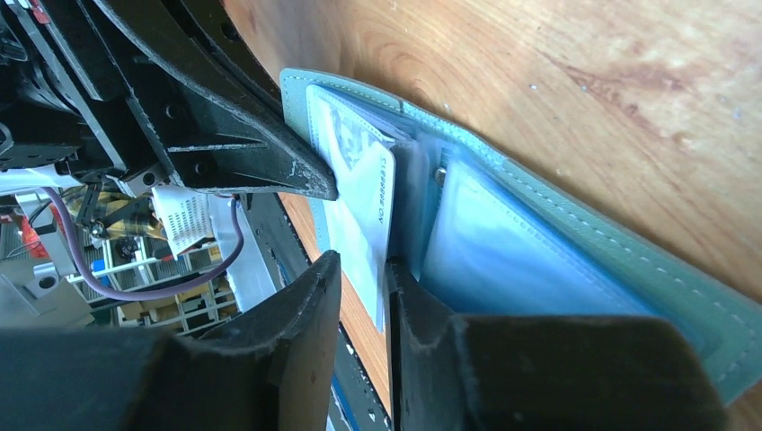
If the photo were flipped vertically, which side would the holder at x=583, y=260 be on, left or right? right
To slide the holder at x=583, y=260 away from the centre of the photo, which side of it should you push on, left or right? left
